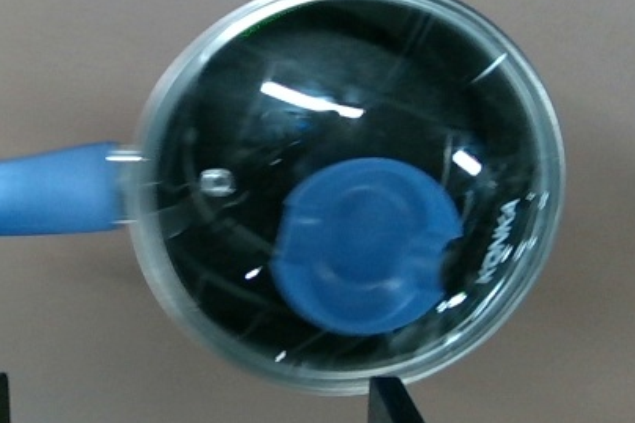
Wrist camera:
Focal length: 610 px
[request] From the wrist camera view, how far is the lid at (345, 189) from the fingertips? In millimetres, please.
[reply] 88 mm
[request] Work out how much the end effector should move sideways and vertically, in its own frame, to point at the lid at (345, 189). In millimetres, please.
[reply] Right: 51 mm / up: 47 mm
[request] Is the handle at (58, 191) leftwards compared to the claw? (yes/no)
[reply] Yes
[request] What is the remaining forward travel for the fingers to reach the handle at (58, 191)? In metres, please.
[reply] 0.083 m
